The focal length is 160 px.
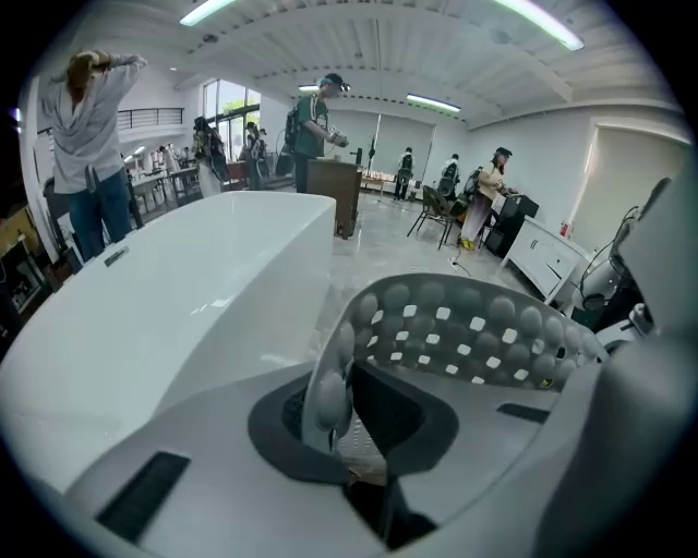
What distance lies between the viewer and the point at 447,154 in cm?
374.0

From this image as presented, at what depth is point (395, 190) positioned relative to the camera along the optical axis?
4.49m

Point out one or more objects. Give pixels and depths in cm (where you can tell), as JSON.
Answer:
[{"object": "bath mat", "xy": [469, 327]}, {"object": "wooden cabinet", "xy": [333, 191], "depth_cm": 146.9}]

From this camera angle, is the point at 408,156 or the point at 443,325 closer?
the point at 443,325

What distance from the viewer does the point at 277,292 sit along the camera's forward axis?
347 mm

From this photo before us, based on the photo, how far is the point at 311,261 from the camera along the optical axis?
0.56 metres

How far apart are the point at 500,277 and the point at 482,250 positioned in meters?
0.86

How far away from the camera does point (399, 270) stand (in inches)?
54.72

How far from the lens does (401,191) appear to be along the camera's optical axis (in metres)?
4.43

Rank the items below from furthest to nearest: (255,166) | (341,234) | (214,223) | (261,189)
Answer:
1. (261,189)
2. (255,166)
3. (341,234)
4. (214,223)

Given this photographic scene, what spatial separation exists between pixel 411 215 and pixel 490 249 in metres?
1.59

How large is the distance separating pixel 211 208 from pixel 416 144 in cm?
560.2

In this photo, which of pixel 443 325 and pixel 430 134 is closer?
pixel 443 325

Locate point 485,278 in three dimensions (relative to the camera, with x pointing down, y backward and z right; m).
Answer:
(0.009, -1.504, 1.510)

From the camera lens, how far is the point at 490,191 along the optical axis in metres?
1.52

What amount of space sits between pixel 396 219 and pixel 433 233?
0.66 metres

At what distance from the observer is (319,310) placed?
89.5cm

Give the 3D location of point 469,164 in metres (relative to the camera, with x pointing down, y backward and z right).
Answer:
(-3.089, -3.346, 3.292)
